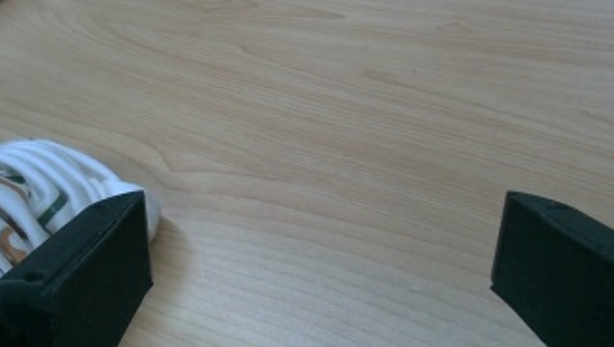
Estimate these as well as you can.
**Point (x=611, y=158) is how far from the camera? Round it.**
0.20 m

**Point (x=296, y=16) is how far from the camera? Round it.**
0.31 m

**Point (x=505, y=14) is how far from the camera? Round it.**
0.28 m

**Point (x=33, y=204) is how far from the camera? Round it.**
0.16 m

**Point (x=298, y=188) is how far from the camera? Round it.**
0.21 m

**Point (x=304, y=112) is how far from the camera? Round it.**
0.24 m

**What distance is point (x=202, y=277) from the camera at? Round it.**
0.19 m

